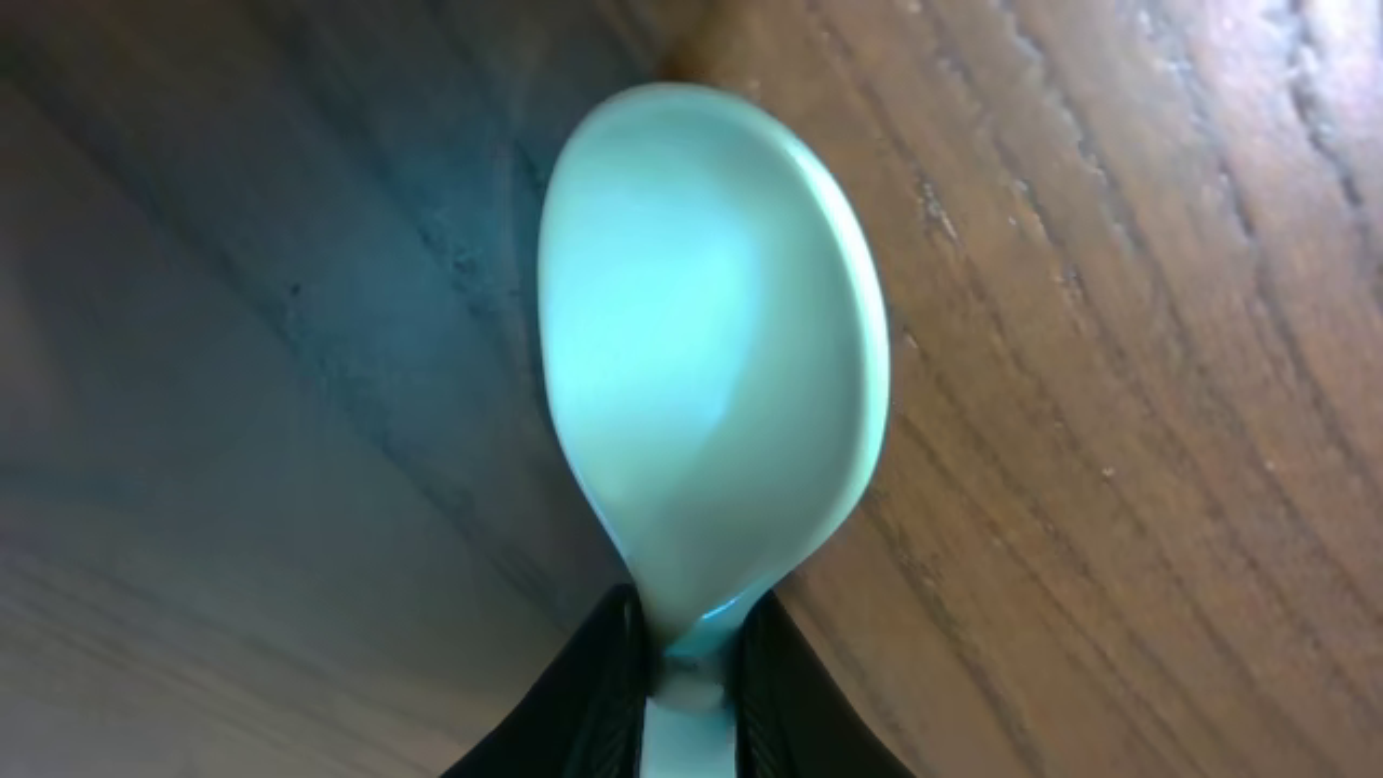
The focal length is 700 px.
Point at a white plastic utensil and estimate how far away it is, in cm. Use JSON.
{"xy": [714, 301], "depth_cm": 6.4}
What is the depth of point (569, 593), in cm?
10.0
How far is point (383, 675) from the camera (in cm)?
12.3
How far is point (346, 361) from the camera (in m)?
0.081
